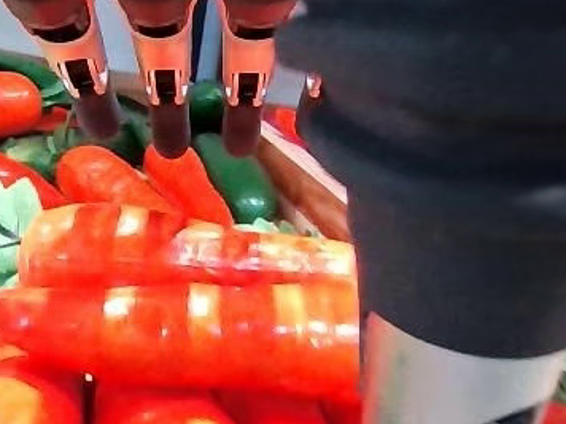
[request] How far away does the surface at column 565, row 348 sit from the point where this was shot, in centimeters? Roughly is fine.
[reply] 7 centimeters
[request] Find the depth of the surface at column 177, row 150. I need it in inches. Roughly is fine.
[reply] 7 inches
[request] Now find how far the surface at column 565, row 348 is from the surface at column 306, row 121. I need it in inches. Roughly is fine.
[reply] 2 inches
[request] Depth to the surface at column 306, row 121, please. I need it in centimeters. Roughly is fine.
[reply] 7 centimeters
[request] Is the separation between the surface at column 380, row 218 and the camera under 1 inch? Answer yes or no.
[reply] no
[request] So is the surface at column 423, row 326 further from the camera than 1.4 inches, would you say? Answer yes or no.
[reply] yes
